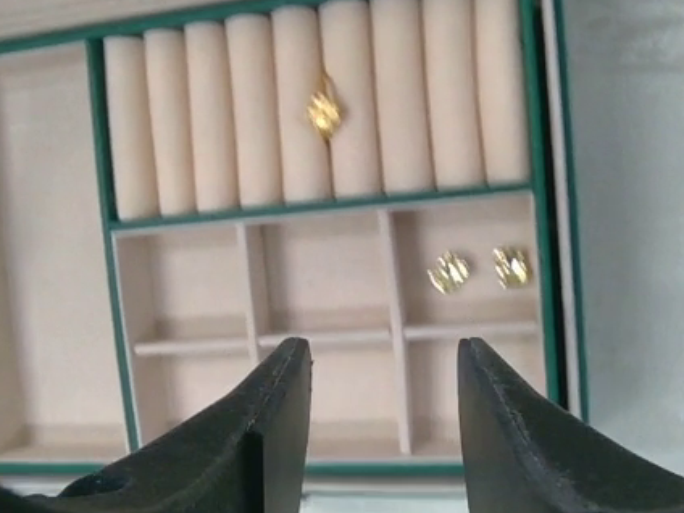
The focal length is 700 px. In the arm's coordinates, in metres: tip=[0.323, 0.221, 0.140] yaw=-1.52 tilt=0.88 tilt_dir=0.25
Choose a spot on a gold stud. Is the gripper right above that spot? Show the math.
Gold stud: pixel (512, 260)
Spot straight below the gripper: (444, 318)
Offset right in the picture ≈ 0.021 m
Offset up in the picture ≈ 0.018 m
Picture right, in the arm's axes = (cos(yaw), sin(yaw)) = (cos(-1.52), sin(-1.52)) = (0.051, -0.999)
Picture up, in the arm's axes = (-sin(yaw), cos(yaw)) = (0.999, 0.051)
Move = offset right × picture right + offset up × picture up = 0.021 × (0.051, -0.999) + 0.018 × (0.999, 0.051) = (0.019, -0.020) m
Target = tip + move = (0.323, 0.221) + (0.019, -0.020) = (0.342, 0.201) m
Length of the move = √(0.019² + (-0.020)²) = 0.028 m
Lined up (within 0.02 m)? 0.028 ≥ 0.02, so no
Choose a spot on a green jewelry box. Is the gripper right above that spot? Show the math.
Green jewelry box: pixel (247, 107)
Spot straight below the gripper: (444, 318)
Offset right in the picture ≈ -0.064 m
Offset up in the picture ≈ 0.068 m
Picture right, in the arm's axes = (cos(yaw), sin(yaw)) = (cos(-1.52), sin(-1.52)) = (0.051, -0.999)
Picture up, in the arm's axes = (-sin(yaw), cos(yaw)) = (0.999, 0.051)
Move = offset right × picture right + offset up × picture up = -0.064 × (0.051, -0.999) + 0.068 × (0.999, 0.051) = (0.065, 0.067) m
Target = tip + move = (0.323, 0.221) + (0.065, 0.067) = (0.388, 0.288) m
Length of the move = √(0.065² + 0.067²) = 0.093 m
Lined up (within 0.02 m)? 0.093 ≥ 0.02, so no
